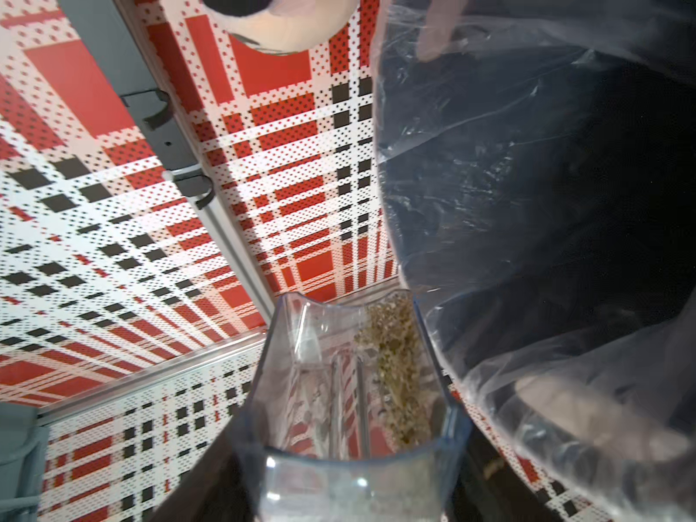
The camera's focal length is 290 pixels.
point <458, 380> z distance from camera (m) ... 0.201
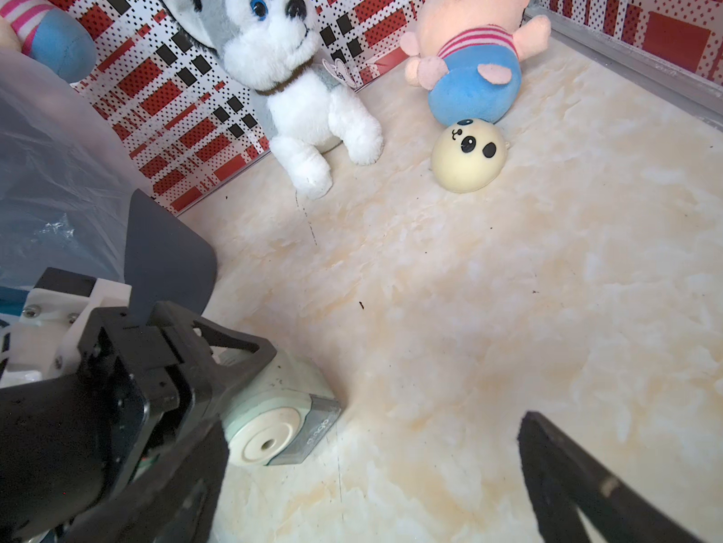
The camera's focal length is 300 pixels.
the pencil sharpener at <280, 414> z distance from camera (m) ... 0.197
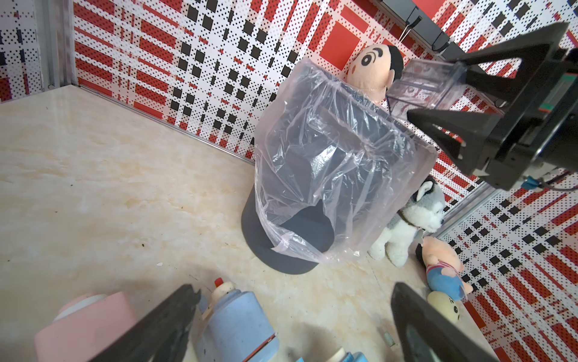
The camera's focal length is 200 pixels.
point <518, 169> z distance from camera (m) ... 0.151
